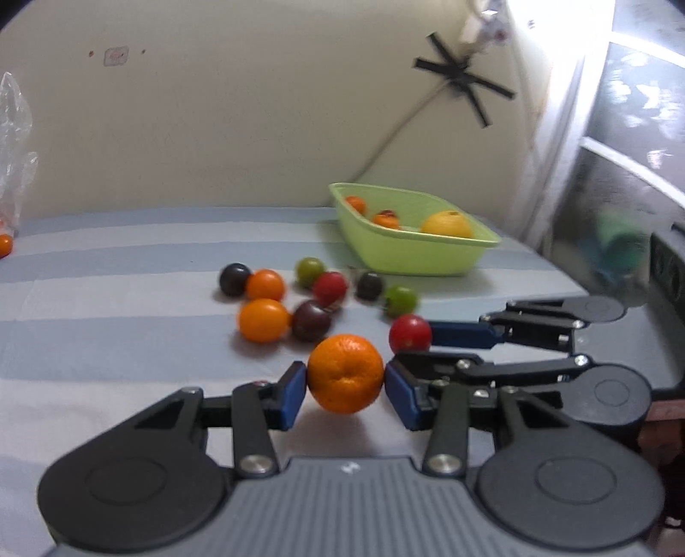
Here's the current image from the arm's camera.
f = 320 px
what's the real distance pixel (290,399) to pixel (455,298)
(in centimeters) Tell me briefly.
Estimated: 23.8 cm.
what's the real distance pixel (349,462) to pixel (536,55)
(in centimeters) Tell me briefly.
Estimated: 70.4 cm.
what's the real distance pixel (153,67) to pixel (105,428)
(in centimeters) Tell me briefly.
Estimated: 38.2 cm.
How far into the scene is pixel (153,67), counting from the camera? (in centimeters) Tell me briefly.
Maybe 25.3 cm.
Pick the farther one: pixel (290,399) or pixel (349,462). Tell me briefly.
pixel (290,399)
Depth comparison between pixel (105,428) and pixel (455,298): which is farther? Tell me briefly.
The more distant is pixel (455,298).
